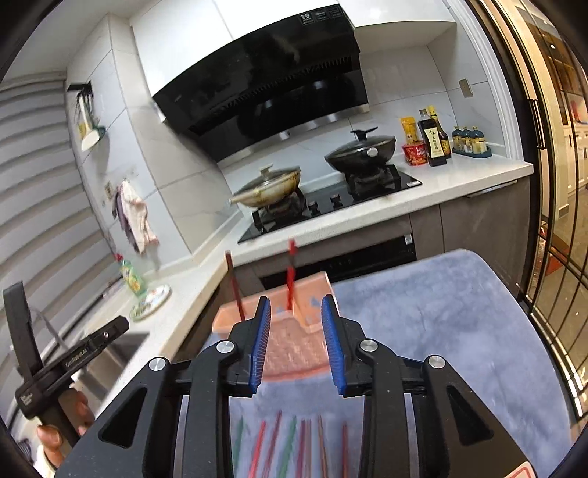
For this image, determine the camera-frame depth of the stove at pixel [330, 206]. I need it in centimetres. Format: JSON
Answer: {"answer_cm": 86.5}
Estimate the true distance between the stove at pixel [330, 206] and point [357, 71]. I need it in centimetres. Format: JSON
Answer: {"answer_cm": 66.5}
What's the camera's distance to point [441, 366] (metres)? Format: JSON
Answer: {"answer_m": 0.060}
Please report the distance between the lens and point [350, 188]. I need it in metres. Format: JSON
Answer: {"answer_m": 0.942}
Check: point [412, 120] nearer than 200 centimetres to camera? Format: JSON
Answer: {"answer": true}
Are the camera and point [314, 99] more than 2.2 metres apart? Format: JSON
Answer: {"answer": false}
